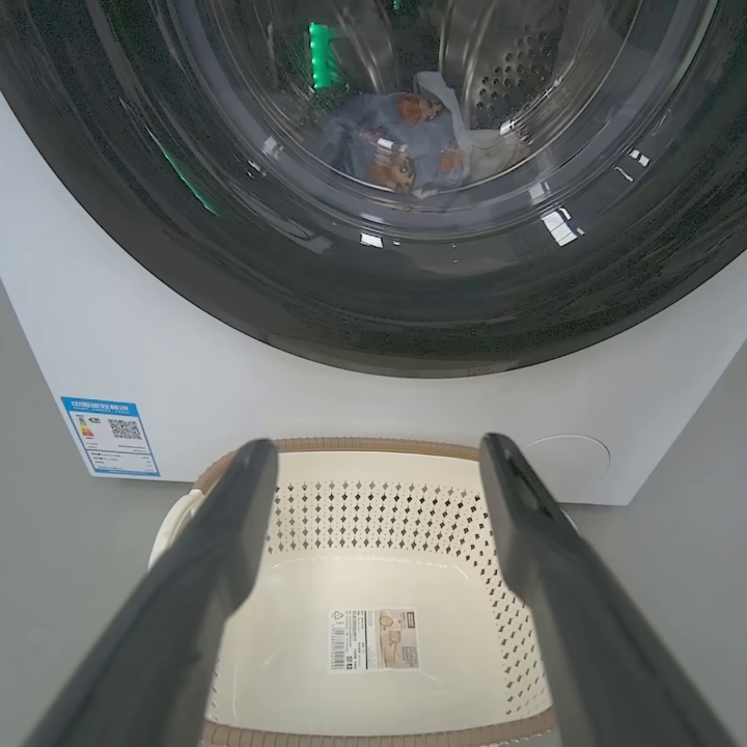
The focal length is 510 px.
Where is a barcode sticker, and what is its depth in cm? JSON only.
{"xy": [374, 634], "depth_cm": 44.2}
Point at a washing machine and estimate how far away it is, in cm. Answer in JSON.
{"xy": [396, 219], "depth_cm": 35.4}
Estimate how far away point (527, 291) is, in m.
0.337
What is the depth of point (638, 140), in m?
0.311
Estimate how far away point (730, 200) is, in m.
0.291
